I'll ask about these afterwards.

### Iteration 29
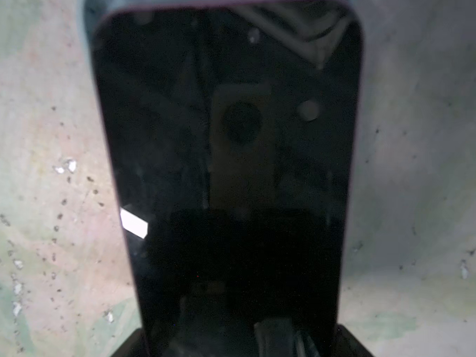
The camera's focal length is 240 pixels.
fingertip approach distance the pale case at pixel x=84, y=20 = 2.5 cm
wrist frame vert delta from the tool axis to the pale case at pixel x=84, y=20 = up: 10.1 cm

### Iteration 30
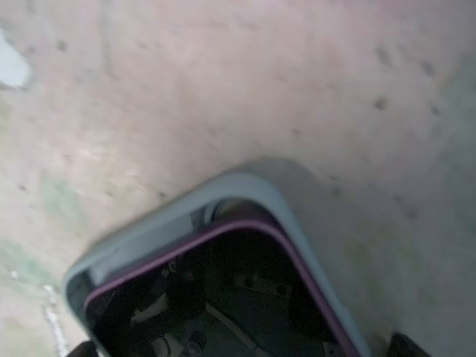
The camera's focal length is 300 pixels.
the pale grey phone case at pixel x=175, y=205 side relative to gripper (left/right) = left

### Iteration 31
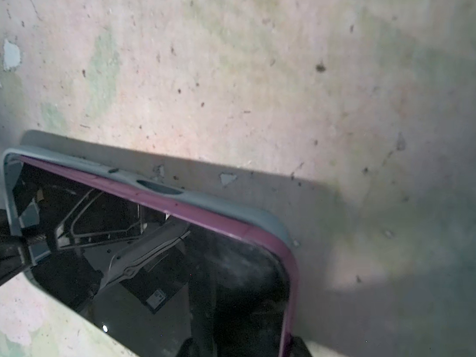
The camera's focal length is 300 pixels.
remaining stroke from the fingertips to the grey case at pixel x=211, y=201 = 3.1 cm
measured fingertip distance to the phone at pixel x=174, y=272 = 3.3 cm
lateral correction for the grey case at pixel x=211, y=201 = left: 0.8 cm

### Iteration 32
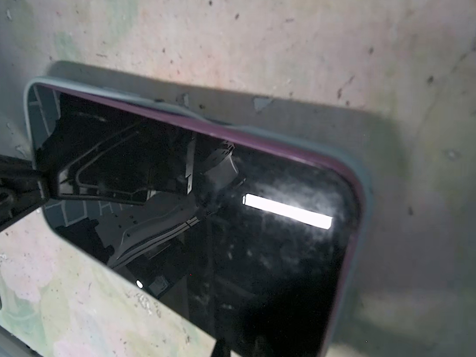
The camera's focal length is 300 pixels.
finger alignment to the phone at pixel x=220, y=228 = left: 0.4 cm, up: 2.9 cm
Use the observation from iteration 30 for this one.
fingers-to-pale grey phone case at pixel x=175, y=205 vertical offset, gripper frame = up: 4.5 cm

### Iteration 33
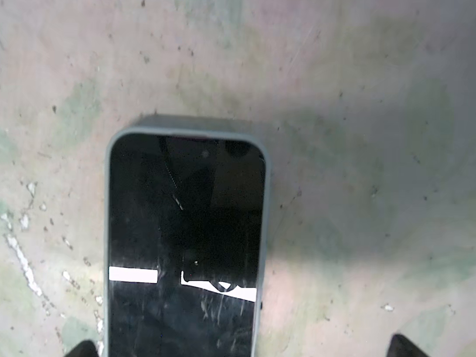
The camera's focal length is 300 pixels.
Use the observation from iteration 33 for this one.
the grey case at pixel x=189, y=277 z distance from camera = 14.0 cm
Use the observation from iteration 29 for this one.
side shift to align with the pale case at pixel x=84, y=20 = left: 4.3 cm
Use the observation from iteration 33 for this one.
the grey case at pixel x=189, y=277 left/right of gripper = left
